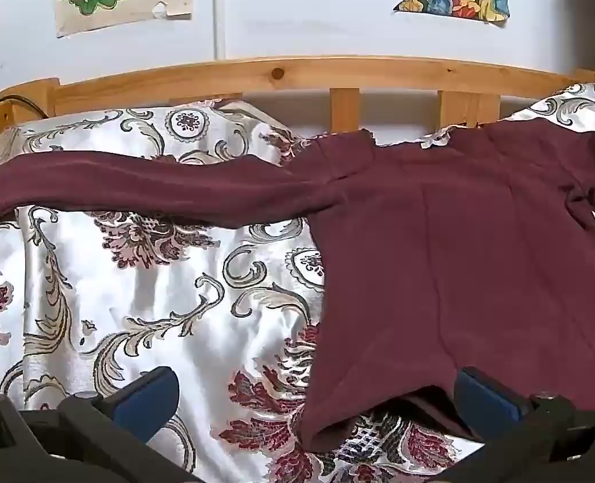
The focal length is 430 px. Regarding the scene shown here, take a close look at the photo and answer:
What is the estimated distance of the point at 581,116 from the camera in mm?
547

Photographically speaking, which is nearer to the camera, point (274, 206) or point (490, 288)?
point (490, 288)

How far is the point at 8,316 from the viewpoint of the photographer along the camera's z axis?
26.4cm

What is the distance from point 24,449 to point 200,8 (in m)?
0.738

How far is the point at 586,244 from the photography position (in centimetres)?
40.8

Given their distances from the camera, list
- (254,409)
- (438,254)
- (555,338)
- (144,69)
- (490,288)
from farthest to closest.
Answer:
(144,69)
(438,254)
(490,288)
(555,338)
(254,409)

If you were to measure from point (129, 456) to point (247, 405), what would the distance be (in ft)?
0.676

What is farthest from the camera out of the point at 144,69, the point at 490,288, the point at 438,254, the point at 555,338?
the point at 144,69

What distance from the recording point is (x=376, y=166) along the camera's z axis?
22.44 inches

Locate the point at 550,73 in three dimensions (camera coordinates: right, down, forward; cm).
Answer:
(47.2, -32.7, 66.3)

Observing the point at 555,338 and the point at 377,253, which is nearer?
the point at 555,338

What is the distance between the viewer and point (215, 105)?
0.630 m

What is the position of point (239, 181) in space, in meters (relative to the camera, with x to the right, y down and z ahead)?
(-0.068, -0.071, 0.501)

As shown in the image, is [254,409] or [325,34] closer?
[254,409]

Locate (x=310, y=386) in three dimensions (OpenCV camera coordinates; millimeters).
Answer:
(8, 99, 281)

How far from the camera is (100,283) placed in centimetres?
34.2

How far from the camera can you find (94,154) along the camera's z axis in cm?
43.0

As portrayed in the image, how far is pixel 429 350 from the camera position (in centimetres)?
28.3

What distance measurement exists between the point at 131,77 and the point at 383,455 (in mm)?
639

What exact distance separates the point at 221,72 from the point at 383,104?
0.275 metres

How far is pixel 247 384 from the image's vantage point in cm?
27.8

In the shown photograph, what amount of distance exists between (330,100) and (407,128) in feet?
0.494
